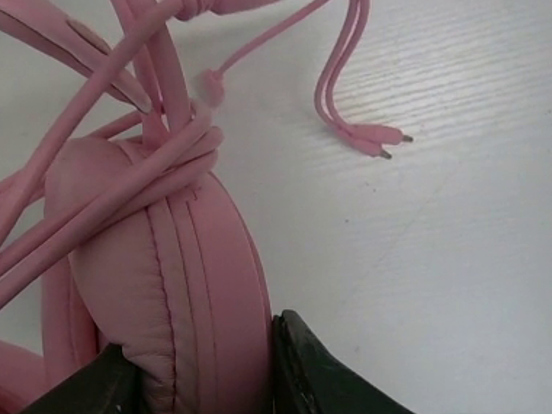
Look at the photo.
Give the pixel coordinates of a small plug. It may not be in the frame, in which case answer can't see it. (379,140)
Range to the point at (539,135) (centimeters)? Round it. I'd estimate 30 cm.
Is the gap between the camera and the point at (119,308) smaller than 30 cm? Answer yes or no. Yes
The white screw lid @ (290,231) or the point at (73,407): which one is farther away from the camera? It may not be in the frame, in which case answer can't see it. can't see it
